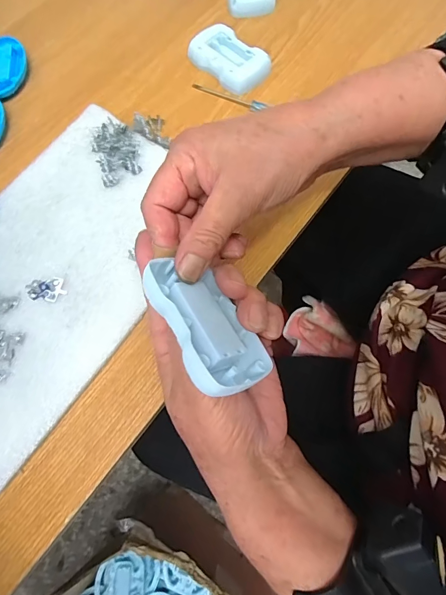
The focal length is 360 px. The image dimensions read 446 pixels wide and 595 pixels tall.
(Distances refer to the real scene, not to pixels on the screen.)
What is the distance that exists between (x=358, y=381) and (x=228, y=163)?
243 mm

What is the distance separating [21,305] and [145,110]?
0.765 ft

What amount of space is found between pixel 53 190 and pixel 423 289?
359 millimetres

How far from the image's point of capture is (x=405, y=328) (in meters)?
0.330

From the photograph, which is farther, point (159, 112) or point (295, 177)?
point (159, 112)

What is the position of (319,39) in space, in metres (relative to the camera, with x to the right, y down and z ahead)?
(0.105, -0.285, 0.391)

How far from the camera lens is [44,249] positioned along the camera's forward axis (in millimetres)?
310

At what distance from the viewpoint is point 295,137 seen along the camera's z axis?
0.666ft

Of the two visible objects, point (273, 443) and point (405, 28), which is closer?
point (273, 443)

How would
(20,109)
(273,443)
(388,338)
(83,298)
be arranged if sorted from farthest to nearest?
1. (20,109)
2. (388,338)
3. (83,298)
4. (273,443)

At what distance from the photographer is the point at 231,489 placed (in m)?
0.218

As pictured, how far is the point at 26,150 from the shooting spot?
0.354 metres

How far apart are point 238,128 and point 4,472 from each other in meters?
0.282

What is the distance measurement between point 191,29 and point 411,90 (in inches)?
12.25

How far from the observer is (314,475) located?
0.248 meters

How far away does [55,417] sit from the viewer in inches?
10.52

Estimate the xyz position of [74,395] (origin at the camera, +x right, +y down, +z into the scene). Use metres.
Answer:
(-0.112, 0.073, 0.271)

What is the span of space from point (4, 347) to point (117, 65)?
0.337m

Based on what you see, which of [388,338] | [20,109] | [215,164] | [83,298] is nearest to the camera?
[215,164]

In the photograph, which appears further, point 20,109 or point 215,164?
point 20,109

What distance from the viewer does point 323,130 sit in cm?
20.6

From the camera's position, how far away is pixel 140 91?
1.244 ft

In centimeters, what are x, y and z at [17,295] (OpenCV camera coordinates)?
(-17.3, -0.2, 29.6)
